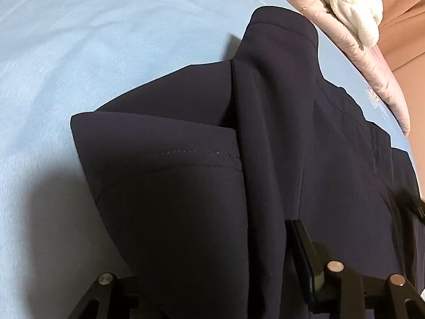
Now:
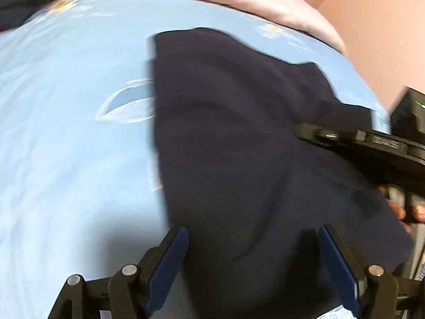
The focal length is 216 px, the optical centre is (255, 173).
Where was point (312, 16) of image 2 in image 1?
[398, 94]
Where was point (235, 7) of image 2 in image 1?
[353, 62]
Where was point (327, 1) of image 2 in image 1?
[400, 75]
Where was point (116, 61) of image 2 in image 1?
hidden
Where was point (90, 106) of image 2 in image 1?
hidden
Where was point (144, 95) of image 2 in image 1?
hidden
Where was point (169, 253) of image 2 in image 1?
on the gripper
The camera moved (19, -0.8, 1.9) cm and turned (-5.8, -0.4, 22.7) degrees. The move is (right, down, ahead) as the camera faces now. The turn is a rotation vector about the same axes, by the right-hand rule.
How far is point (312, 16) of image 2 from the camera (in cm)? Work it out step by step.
In image 1: (398, 94)
Lens distortion: too large to triangulate
Estimated depth: about 63.1 cm
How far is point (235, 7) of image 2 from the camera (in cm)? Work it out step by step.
In image 1: (353, 62)
Lens distortion: too large to triangulate
Estimated depth: about 47.7 cm
